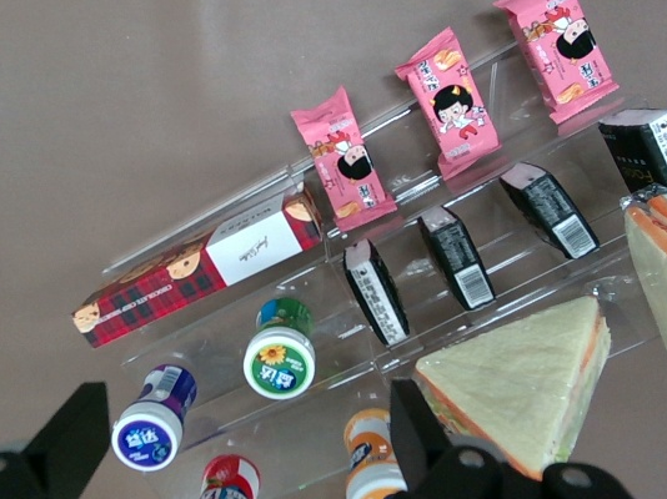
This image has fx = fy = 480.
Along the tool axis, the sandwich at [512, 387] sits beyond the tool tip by 0.152 m.
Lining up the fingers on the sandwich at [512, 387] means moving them 0.160 m to the right and 0.077 m down.
